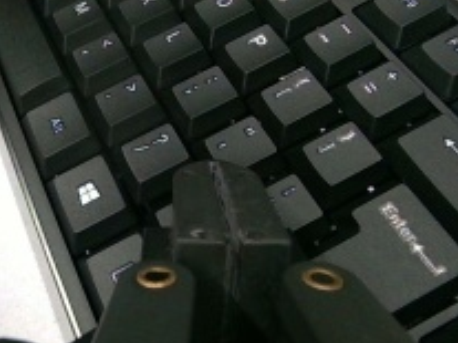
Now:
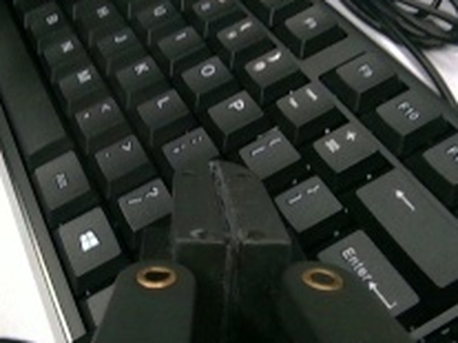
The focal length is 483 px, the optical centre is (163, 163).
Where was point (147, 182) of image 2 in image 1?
[154, 128]
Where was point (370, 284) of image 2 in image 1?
[415, 246]
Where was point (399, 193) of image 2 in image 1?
[448, 142]
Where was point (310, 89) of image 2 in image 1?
[344, 23]
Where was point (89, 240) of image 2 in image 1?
[89, 192]
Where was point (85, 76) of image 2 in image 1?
[83, 7]
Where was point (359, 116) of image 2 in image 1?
[400, 54]
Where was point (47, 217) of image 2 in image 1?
[41, 167]
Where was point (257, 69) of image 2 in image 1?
[281, 0]
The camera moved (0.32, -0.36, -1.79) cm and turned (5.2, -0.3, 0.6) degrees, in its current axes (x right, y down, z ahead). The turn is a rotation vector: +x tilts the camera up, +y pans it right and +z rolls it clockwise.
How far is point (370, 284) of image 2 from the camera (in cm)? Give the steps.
Same point in image 1: (415, 246)
Lens distortion: small
Corrected for the turn = (415, 246) rotated by (-5.2, 0.3, -0.6) degrees = (424, 290)
Shift in x = 424 - 370 = 54 px
Pixels from centre = 424 - 163 = 261 px
Depth = (focal length * move right - pixels from centre * move ahead) / shift = (483 * 0.32 - 261 * (-1.79)) / 54 = (154.56 - (-467.19)) / 54 = 621.75 / 54 = 11.5 cm
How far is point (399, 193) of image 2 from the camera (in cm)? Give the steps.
Same point in image 1: (448, 142)
Lens distortion: small
Corrected for the turn = (448, 142) rotated by (-5.2, 0.3, -0.6) degrees = (451, 183)
Shift in x = 451 - 399 = 52 px
Pixels from centre = 451 - 163 = 288 px
Depth = (focal length * move right - pixels from centre * move ahead) / shift = (483 * 0.32 - 288 * (-1.79)) / 52 = (154.56 - (-515.52)) / 52 = 670.08 / 52 = 12.9 cm
